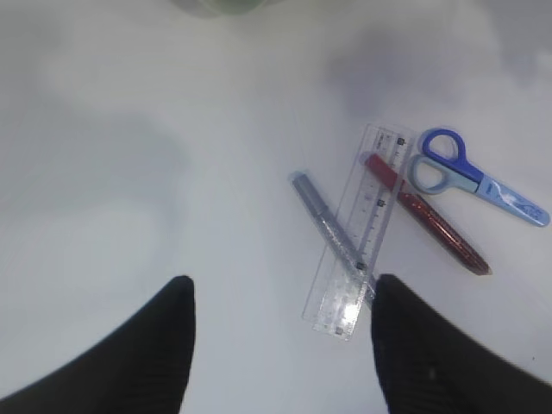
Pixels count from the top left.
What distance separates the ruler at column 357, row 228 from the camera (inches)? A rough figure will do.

Maybe 13 in.

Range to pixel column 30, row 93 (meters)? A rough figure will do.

Depth: 0.31 m.

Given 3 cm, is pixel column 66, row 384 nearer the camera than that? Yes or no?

No

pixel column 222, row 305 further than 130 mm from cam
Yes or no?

Yes

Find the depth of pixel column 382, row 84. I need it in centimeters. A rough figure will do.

Depth: 34 cm.

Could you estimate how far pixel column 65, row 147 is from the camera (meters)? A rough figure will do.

I'd say 0.31 m.

